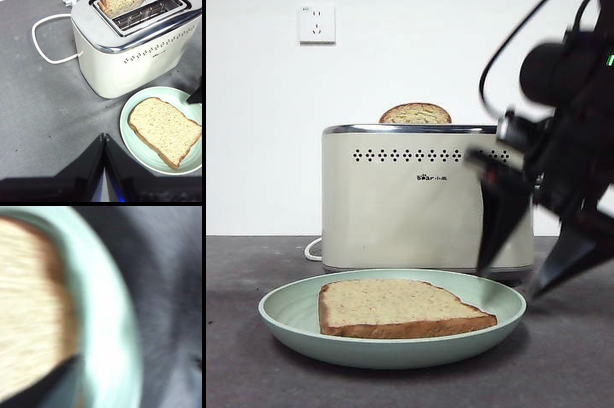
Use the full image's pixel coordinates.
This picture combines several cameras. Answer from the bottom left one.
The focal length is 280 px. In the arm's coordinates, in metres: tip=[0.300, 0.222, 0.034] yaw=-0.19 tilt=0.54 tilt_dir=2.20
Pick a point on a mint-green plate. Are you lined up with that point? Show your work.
Mint-green plate: at (112, 319)
Spot straight below the gripper: (153, 351)
Error right in the image ≈ -0.024 m
Error up in the image ≈ 0.018 m
Image right, in the arm's axes = (cos(yaw), sin(yaw)) = (cos(-0.19), sin(-0.19)) = (0.982, -0.189)
Image up, in the arm's axes = (-sin(yaw), cos(yaw)) = (0.189, 0.982)
Move = error right × image right + error up × image up = -0.024 × (0.982, -0.189) + 0.018 × (0.189, 0.982) = (-0.020, 0.022) m
Target = tip + move = (0.300, 0.222) + (-0.020, 0.022) = (0.280, 0.244) m
Distance to move = √((-0.020)² + 0.022²) = 0.030 m
Lined up (within 0.02 m)? 0.030 ≥ 0.02, so no
